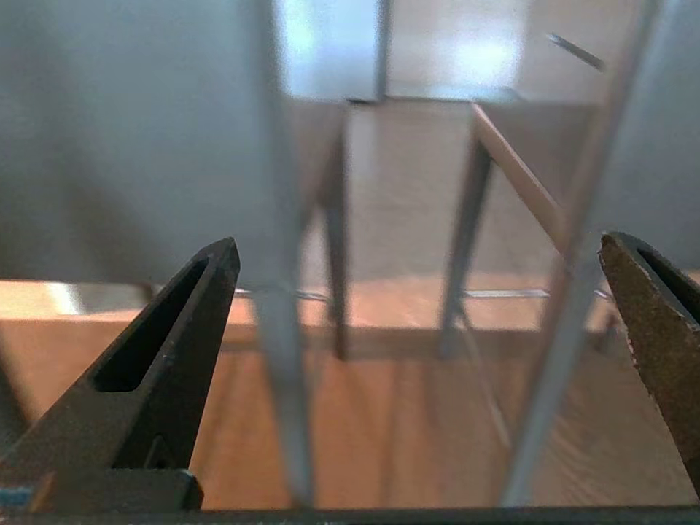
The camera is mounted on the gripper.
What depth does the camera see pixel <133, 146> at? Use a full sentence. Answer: Seen from the camera, pixel <133, 146> lies at a depth of 325 mm.
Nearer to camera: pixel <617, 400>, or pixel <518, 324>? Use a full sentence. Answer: Comparing pixel <617, 400> with pixel <518, 324>, the nearer to the camera is pixel <617, 400>.
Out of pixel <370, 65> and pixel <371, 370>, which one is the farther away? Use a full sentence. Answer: Seen from the camera, of pixel <370, 65> and pixel <371, 370> the further one is pixel <370, 65>.
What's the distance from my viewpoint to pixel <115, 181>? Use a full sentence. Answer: In this image, the depth of pixel <115, 181> is roughly 342 mm.
